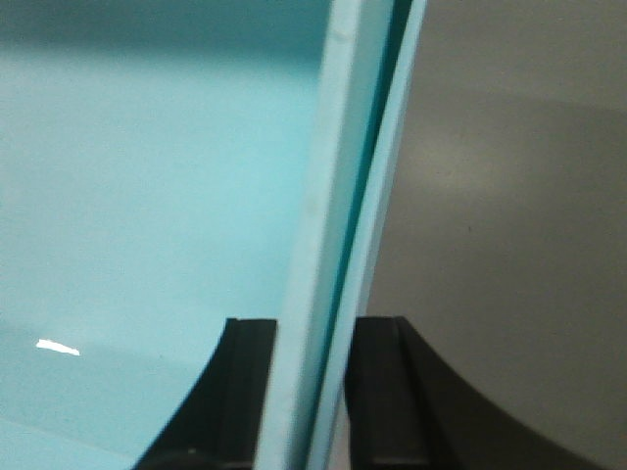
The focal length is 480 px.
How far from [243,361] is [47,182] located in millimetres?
165

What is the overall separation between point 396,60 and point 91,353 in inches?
6.80

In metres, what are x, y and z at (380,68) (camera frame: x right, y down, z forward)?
(0.016, -0.036, 0.116)

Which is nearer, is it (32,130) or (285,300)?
(285,300)

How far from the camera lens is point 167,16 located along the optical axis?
0.203 m

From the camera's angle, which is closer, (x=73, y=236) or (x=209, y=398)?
(x=209, y=398)

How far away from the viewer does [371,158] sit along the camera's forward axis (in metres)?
0.119

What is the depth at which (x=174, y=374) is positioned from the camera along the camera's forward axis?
0.205 m

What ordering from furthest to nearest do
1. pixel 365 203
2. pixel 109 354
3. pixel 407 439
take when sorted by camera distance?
pixel 109 354 → pixel 365 203 → pixel 407 439

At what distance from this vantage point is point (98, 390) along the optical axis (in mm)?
207

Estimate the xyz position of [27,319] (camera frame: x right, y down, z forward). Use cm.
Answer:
(-12.6, 4.5, 21.7)

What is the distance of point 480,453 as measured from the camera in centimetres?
6.6

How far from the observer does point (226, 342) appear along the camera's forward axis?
3.83 inches

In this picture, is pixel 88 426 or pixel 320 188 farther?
pixel 88 426

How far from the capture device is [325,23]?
197 mm

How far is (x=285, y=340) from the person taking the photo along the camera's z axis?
83 millimetres

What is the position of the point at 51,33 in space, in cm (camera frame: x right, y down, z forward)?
(-11.3, -8.0, 21.2)

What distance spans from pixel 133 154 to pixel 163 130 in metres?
0.016

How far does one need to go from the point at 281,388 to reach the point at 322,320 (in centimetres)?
1.6

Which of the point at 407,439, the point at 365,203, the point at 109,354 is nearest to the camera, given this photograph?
the point at 407,439

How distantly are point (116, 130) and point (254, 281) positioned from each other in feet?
0.282

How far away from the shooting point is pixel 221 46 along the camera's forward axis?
198 millimetres

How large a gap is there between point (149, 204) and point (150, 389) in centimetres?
7.9
